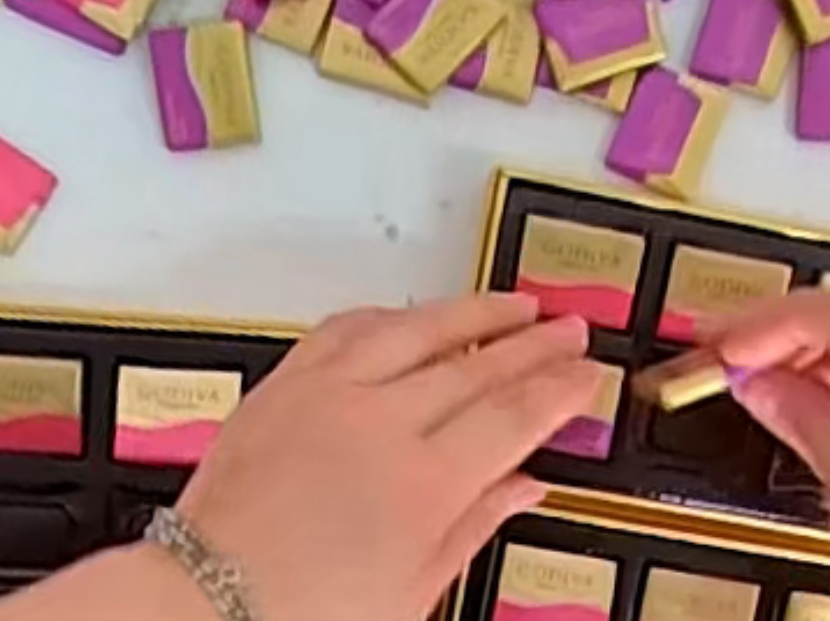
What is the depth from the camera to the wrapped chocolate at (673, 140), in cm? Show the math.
Opposite edges: (687, 74), (645, 187)
Real size across the view ≈ 4.2 cm
Apparent size = √((687 - 645)² + (187 - 74)²) = 121 px
Focal length ≈ 1310 px
Distance = focal length × real size / apparent size = 1310 × 4.2 / 121 = 45.5 cm
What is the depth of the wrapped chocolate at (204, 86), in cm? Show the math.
Opposite edges: (197, 22), (216, 148)
Real size across the view ≈ 4.3 cm
Apparent size = √((216 - 197)² + (148 - 22)²) = 127 px
Distance = focal length × real size / apparent size = 1310 × 4.3 / 127 = 44.4 cm
